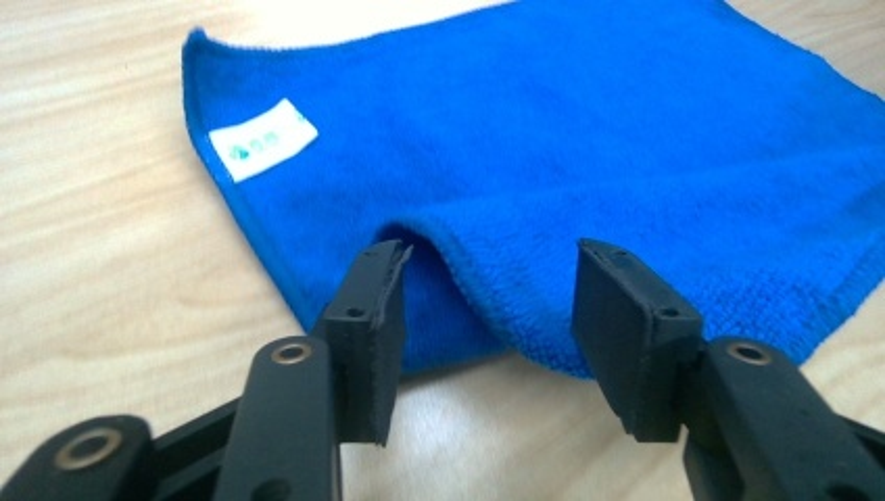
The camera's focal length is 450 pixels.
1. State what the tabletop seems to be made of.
Light wood or wood-look laminate
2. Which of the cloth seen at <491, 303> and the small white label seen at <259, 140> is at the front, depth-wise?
the cloth
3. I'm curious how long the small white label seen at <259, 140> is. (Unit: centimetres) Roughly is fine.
Around 3 centimeters, longest side.
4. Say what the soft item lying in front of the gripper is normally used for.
Wiping and drying things
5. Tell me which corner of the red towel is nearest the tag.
The towel is blue, not red, and its tag is near the upper-left corner.
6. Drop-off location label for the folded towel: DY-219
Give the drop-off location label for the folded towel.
DY-219
